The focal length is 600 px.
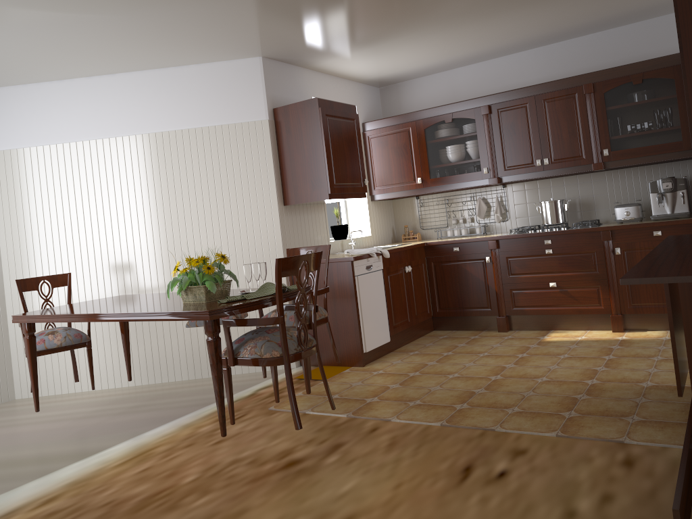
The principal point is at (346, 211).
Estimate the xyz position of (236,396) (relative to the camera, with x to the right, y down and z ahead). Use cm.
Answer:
(-74, 124, 401)

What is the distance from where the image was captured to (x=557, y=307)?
15.8 ft

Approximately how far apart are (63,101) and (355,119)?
2.32 metres

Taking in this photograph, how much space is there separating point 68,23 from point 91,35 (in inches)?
9.3

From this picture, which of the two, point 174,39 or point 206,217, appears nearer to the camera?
point 174,39

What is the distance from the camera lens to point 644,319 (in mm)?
4506

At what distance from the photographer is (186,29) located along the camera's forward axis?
3.92 meters

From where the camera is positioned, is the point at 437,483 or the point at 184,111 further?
the point at 184,111

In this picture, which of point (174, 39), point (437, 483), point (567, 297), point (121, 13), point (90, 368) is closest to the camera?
point (437, 483)

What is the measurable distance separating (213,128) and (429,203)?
238 cm

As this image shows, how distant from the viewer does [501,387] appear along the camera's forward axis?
11.5ft

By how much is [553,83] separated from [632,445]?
125 inches

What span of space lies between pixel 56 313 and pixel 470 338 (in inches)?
125

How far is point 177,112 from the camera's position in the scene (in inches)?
185

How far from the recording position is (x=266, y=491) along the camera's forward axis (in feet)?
8.09

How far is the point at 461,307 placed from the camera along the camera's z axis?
5273 millimetres

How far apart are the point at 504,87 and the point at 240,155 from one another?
8.44 feet

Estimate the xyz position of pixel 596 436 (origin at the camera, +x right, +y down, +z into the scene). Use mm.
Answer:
(1098, 987, 2619)

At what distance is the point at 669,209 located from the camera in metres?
4.55

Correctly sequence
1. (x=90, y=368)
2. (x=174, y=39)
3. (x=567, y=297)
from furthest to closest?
(x=567, y=297)
(x=174, y=39)
(x=90, y=368)

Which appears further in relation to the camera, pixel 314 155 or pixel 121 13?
pixel 314 155

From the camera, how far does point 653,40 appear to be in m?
4.89

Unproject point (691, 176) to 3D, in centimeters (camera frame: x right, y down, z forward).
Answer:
(277, -29, 478)
